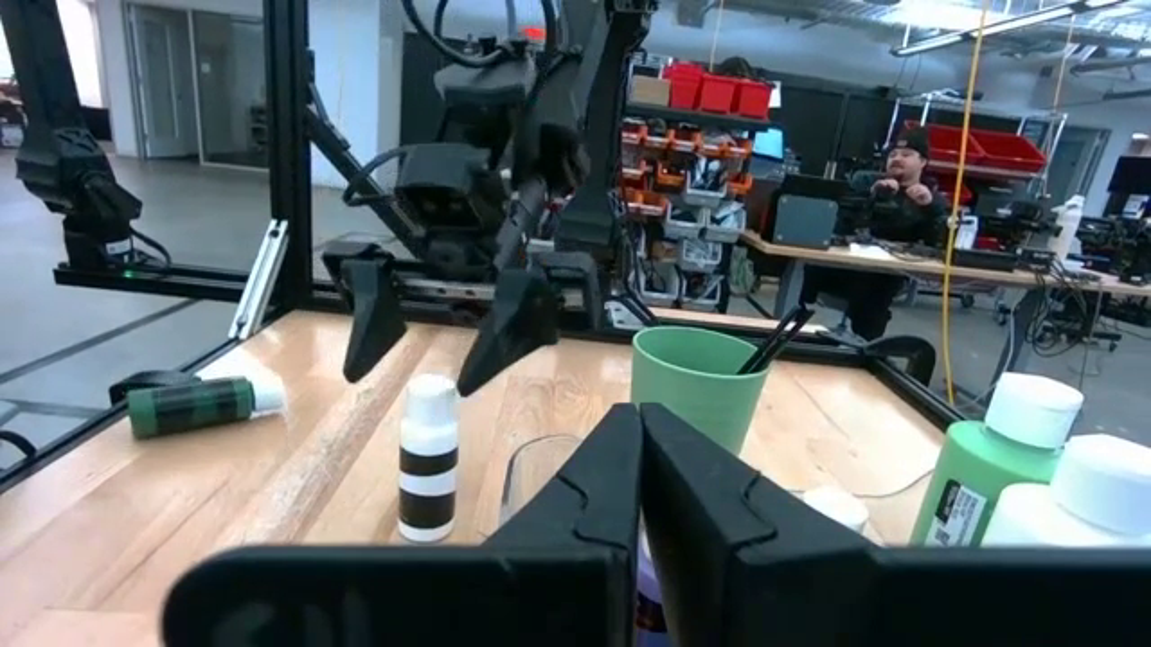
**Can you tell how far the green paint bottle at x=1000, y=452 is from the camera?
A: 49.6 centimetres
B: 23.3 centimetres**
B

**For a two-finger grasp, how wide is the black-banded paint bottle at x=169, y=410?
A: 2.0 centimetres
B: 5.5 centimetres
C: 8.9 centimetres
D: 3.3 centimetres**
D

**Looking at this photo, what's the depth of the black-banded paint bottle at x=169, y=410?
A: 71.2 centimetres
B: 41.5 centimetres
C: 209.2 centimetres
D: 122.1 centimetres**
B

